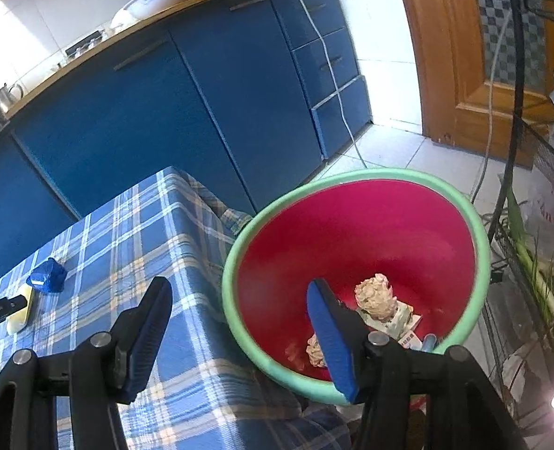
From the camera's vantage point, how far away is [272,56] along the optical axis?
81.1 centimetres

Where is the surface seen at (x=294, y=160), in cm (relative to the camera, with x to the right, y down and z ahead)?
(6.9, -24.0, 106.0)

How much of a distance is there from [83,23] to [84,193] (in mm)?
766

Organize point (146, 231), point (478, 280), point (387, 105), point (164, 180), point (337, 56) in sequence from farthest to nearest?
point (387, 105) > point (337, 56) > point (164, 180) > point (146, 231) > point (478, 280)

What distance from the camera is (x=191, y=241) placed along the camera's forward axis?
1.001 feet

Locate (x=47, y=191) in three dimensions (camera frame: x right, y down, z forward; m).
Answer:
(-0.543, -0.074, 0.522)

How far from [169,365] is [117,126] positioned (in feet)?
1.990

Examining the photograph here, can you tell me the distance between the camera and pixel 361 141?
1258mm

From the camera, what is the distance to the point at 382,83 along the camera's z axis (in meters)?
1.118

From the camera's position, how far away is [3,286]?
373 millimetres

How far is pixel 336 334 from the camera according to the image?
86 mm

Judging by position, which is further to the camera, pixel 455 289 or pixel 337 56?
pixel 337 56

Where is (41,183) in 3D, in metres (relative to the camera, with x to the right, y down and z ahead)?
(-0.551, -0.092, 0.505)

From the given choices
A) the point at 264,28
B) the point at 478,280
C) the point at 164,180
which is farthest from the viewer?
the point at 264,28

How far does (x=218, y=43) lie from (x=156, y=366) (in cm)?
78.6

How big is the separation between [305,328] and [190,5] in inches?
30.41

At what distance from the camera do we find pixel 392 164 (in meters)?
1.098

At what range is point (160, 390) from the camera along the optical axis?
0.180 m

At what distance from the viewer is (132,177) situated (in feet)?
2.191

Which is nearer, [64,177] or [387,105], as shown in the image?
[64,177]

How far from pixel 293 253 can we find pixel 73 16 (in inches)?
46.73

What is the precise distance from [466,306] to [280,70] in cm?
89.7

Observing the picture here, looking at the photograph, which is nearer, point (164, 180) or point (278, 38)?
point (164, 180)
